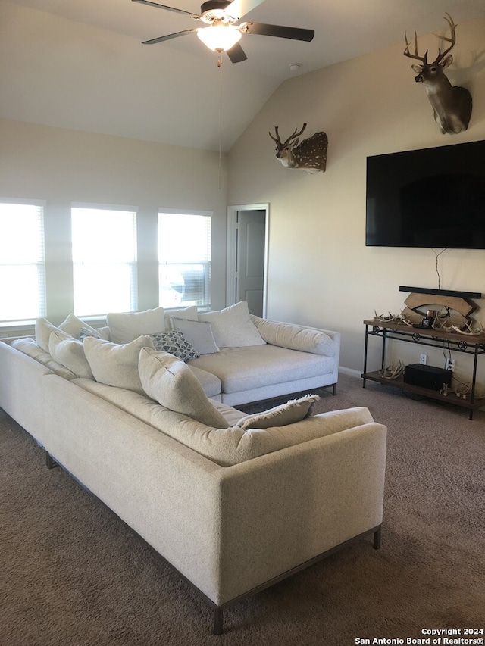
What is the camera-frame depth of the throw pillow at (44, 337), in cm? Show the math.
Edges: (49, 321), (38, 346)
Real size across the line of sight ≈ 19.8 cm
Size in pixels = √((49 − 38)² + (346 − 321)²) = 27 px
Focal length ≈ 510 px
Distance from the camera = focal length × real size ÷ size in pixels = 510 × 19.8 ÷ 27 = 374.0 cm
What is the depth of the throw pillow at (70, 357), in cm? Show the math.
Edges: (48, 342), (92, 374)
Real size across the line of sight ≈ 33.8 cm
Size in pixels = √((92 − 48)² + (374 − 342)²) = 54 px
Distance from the camera = focal length × real size ÷ size in pixels = 510 × 33.8 ÷ 54 = 319.2 cm
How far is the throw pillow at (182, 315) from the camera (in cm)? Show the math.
Edges: (165, 319), (198, 314)
Real size across the line of sight ≈ 32.9 cm
Size in pixels = √((198 − 165)² + (319 − 314)²) = 33 px
Distance from the camera = focal length × real size ÷ size in pixels = 510 × 32.9 ÷ 33 = 508.5 cm
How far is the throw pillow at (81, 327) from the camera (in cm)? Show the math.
Edges: (67, 316), (99, 337)
Real size across the line of sight ≈ 31.5 cm
Size in pixels = √((99 − 67)² + (337 − 316)²) = 38 px
Distance from the camera = focal length × real size ÷ size in pixels = 510 × 31.5 ÷ 38 = 422.8 cm
